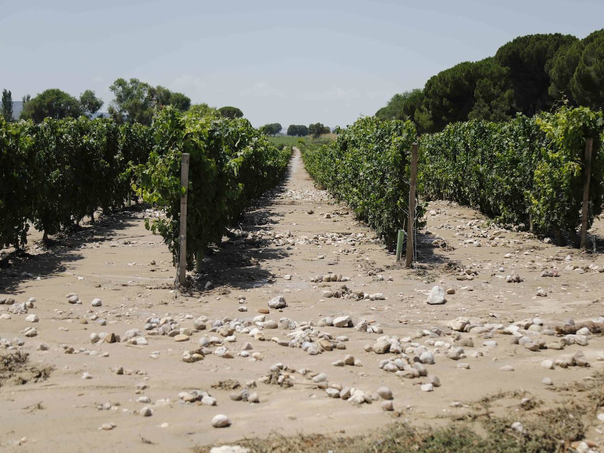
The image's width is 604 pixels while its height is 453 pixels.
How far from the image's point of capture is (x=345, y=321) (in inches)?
258

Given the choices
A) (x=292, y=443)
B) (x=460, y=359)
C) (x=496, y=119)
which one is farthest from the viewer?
(x=496, y=119)

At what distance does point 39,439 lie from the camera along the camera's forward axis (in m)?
3.83

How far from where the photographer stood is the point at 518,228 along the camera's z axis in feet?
45.6

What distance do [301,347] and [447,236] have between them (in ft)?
28.2

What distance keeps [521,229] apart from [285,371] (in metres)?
10.4

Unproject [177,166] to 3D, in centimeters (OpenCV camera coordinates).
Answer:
(-195, -94, 864)

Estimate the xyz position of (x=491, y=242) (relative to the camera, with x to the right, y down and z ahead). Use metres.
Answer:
(4.29, 0.35, 12.38)

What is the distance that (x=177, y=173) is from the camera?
8.74m

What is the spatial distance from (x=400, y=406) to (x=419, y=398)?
9.1 inches

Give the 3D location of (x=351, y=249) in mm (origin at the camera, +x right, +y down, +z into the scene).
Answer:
(1088, 501, 11957)

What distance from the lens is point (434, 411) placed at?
4.24 meters

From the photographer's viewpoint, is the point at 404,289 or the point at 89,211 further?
the point at 89,211

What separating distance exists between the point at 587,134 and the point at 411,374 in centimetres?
835

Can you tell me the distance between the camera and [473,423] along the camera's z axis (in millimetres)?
4022

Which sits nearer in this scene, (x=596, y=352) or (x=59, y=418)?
(x=59, y=418)

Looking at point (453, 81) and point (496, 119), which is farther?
point (453, 81)

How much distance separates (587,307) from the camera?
7.30 meters

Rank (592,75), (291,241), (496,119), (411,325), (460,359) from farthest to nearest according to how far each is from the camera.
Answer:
(496,119) → (592,75) → (291,241) → (411,325) → (460,359)

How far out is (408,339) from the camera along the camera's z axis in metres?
5.96

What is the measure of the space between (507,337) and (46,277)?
7.24 metres

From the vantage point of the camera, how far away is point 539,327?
6348 millimetres

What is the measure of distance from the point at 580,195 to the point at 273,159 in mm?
16759
